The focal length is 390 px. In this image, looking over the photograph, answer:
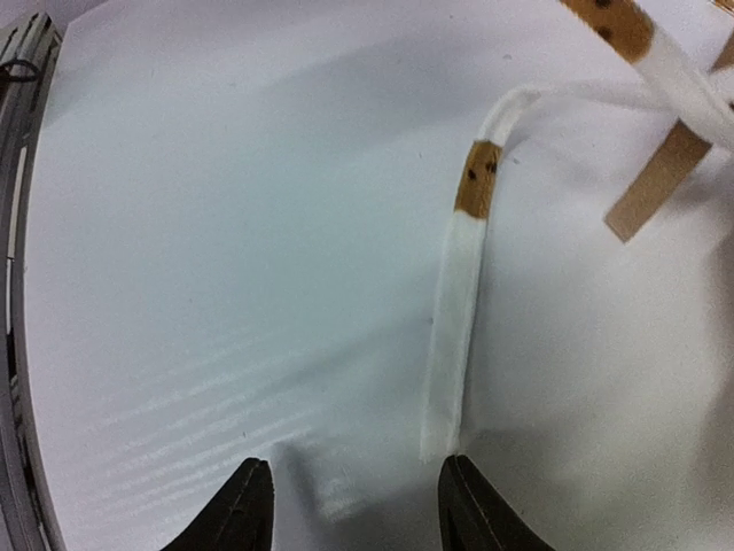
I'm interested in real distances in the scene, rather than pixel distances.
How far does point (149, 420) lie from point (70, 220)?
104 mm

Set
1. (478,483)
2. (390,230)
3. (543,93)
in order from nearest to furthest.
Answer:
1. (478,483)
2. (390,230)
3. (543,93)

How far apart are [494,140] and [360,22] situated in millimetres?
110

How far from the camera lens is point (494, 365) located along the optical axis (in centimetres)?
11.1

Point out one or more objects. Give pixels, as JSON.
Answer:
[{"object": "rail", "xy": [23, 79]}]

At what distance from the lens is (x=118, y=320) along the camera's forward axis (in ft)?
0.412

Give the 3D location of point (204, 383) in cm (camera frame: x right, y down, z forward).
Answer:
(-4.8, 3.4, 11.5)

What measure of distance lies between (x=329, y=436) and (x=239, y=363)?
0.036 metres

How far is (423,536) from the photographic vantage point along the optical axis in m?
0.093

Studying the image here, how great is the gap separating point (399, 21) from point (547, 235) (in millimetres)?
147

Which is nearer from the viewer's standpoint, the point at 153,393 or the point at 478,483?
the point at 478,483

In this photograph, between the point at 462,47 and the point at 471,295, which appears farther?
the point at 462,47

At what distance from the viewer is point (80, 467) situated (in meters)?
0.104

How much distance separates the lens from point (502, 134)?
0.147 metres

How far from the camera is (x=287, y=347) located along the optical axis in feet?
0.387

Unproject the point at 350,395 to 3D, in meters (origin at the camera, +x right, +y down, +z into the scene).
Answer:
(-0.002, 0.034, 0.111)

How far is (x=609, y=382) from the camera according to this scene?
10.5 cm

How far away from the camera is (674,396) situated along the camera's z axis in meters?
0.100
